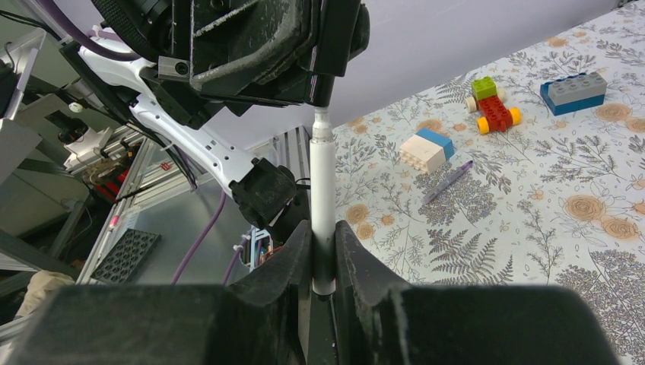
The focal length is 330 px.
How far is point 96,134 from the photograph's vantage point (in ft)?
4.021

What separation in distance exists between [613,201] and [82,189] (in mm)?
3288

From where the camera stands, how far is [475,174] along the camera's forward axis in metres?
0.499

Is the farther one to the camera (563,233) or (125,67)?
(563,233)

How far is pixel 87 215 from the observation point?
250.2 centimetres

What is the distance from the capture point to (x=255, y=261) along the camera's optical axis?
1.823 feet

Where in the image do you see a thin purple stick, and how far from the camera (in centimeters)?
(449, 181), 50.2 centimeters

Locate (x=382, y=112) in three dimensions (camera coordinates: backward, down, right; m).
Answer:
(-0.694, -0.155, 0.119)

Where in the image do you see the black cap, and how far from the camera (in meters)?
(326,85), 0.103 meters

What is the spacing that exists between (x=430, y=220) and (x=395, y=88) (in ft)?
1.253

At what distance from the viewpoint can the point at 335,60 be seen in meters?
0.098

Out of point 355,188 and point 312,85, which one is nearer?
point 312,85

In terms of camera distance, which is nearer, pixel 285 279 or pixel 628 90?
pixel 285 279

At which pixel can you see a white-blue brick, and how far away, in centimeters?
(426, 150), 52.7 centimeters

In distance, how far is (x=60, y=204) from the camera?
2.762m

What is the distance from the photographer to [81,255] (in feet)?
7.424

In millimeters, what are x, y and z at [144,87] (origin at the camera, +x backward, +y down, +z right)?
(-346, -105, -192)

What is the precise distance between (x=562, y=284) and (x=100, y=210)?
115.63 inches

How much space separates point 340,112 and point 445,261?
17.98 inches

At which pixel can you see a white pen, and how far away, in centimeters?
(322,182), 11.8 centimeters

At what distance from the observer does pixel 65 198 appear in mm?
2726
